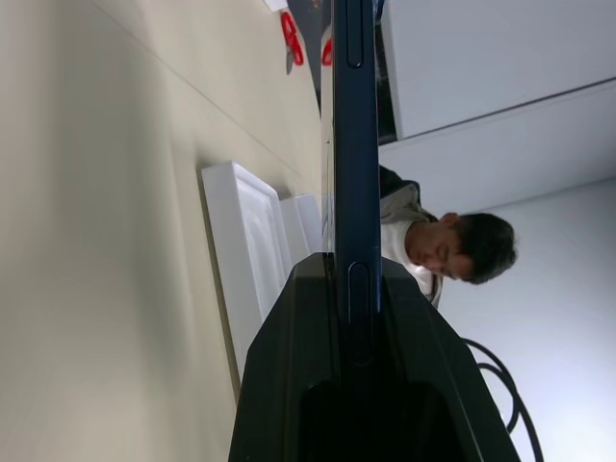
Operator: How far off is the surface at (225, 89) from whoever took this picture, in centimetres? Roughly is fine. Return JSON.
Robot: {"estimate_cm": 35}
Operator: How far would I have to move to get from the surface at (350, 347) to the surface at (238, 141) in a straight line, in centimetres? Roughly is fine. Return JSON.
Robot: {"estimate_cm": 32}
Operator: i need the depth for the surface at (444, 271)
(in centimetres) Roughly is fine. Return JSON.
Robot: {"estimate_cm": 91}
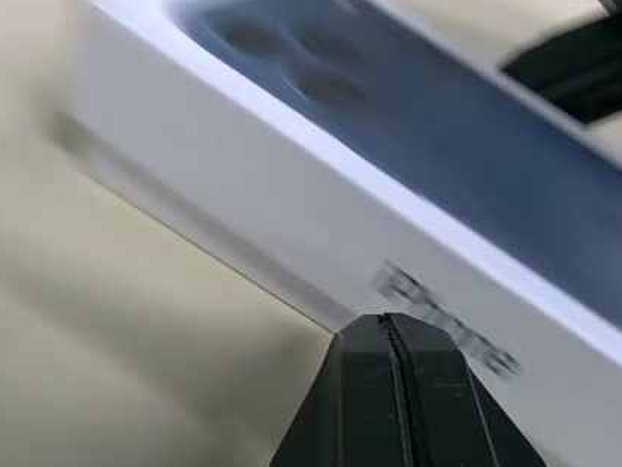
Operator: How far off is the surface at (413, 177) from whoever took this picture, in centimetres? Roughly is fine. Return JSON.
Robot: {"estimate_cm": 11}
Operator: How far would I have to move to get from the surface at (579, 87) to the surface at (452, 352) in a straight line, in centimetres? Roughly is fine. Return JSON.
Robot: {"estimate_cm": 15}
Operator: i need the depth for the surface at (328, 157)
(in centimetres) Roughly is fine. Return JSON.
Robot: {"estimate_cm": 10}
